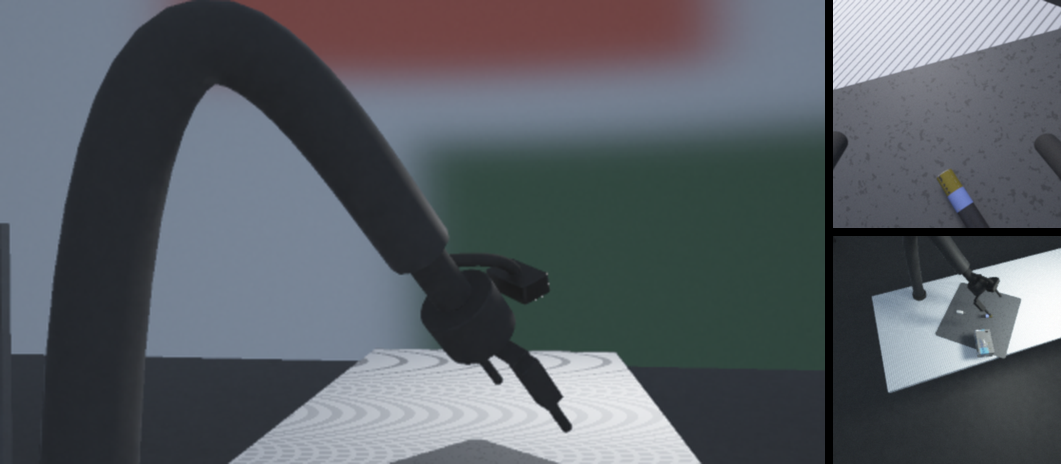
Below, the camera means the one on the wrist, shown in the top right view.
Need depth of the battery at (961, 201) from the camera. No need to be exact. 218 mm
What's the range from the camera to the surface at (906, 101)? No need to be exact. 284 mm
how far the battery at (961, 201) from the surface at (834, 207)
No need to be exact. 143 mm
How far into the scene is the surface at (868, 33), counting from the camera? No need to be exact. 336 mm
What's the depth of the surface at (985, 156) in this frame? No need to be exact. 247 mm
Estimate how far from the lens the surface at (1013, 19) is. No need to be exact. 304 mm
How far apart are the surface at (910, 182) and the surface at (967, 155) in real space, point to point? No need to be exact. 67 mm
